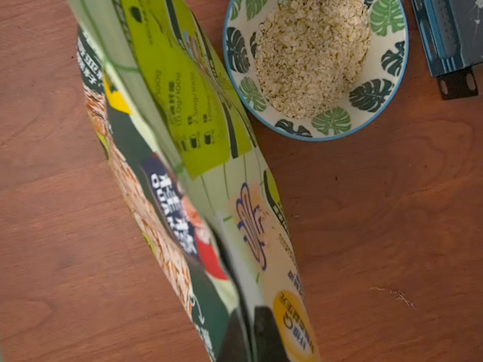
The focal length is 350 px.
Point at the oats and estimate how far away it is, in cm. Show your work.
Pixel: (310, 47)
Opposite edges: (265, 17), (358, 79)
Apparent size = √((358 − 265)² + (79 − 17)²) = 112 px
Real size ≈ 8.4 cm
Distance = focal length × real size ÷ apparent size = 350 × 8.4 ÷ 112 = 26.2 cm
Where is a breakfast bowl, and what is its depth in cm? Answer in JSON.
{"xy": [385, 13], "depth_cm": 24.6}
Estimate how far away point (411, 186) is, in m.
0.288
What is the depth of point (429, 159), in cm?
29.0
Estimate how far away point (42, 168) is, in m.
0.273
